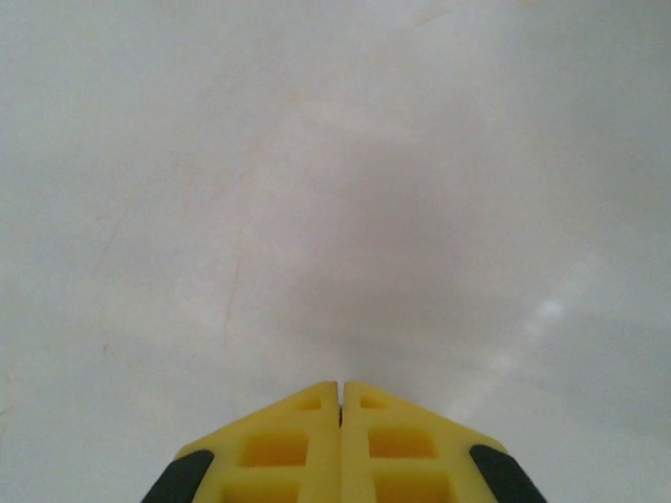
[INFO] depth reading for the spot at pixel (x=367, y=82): 12.0 centimeters
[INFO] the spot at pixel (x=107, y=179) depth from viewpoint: 13.4 centimeters
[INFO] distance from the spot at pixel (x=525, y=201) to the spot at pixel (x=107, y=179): 13.2 centimeters
